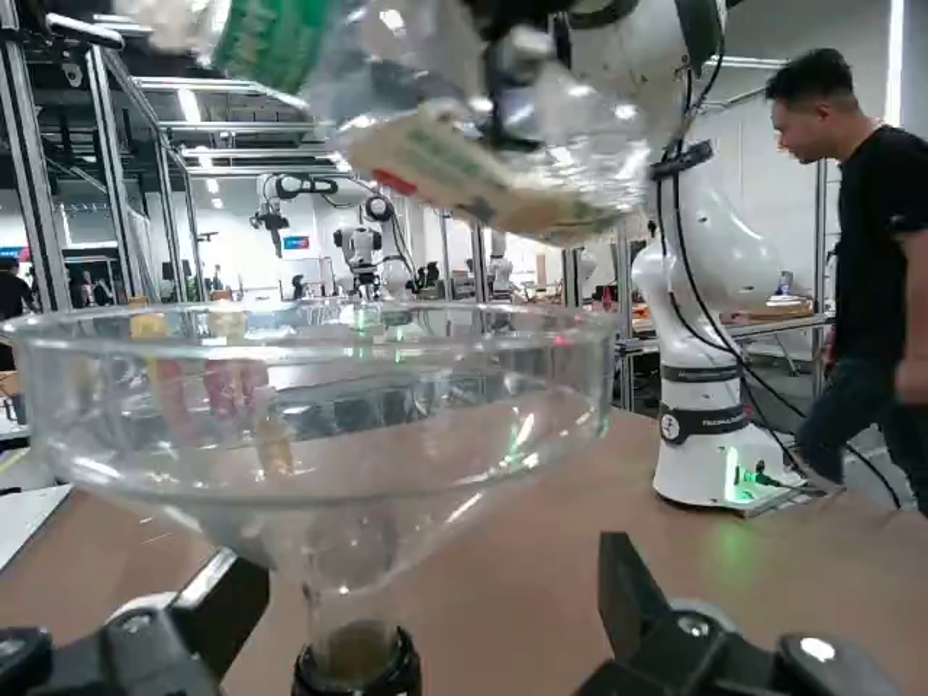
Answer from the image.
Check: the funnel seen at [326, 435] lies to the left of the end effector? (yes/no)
Yes
